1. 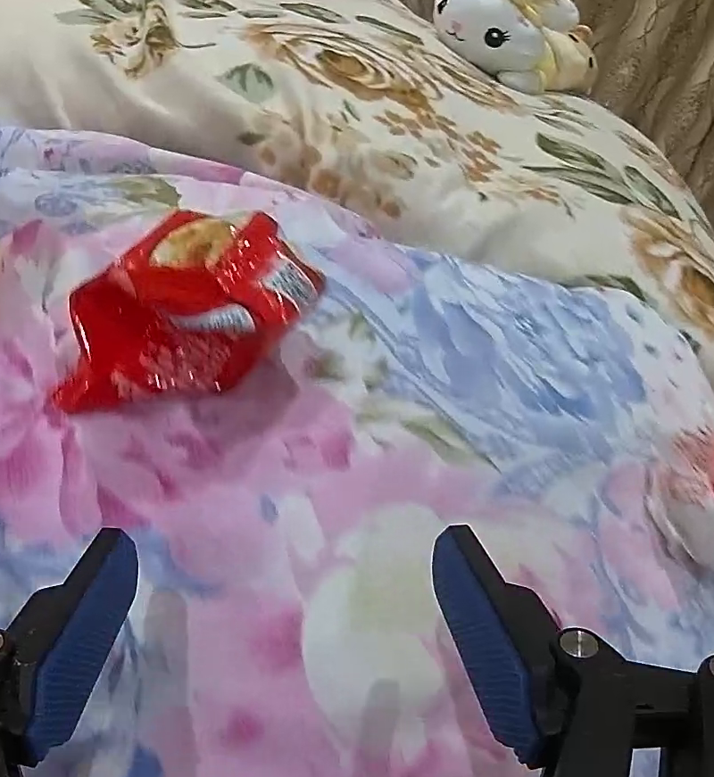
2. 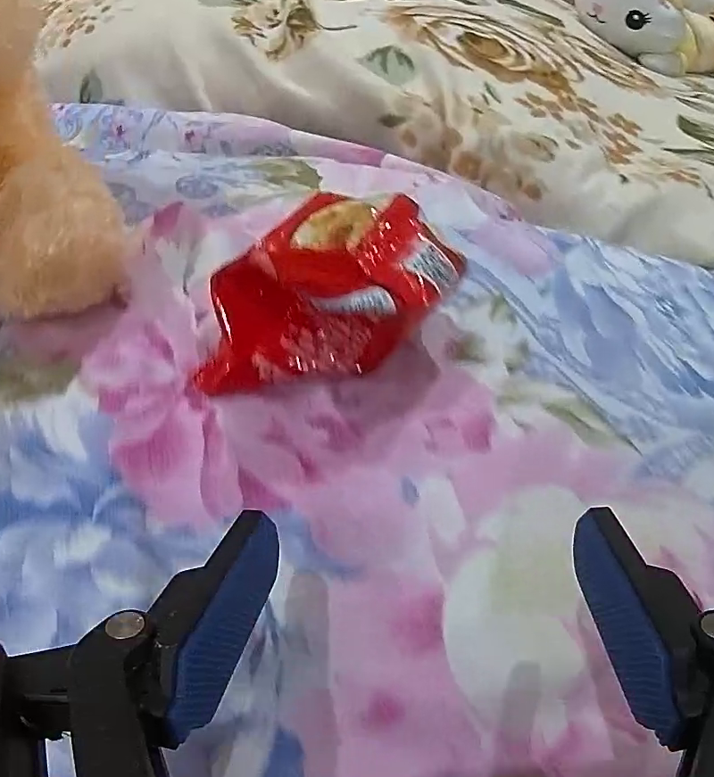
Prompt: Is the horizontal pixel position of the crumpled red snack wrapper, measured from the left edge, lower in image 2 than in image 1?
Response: no

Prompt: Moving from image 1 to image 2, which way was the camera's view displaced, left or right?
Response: left

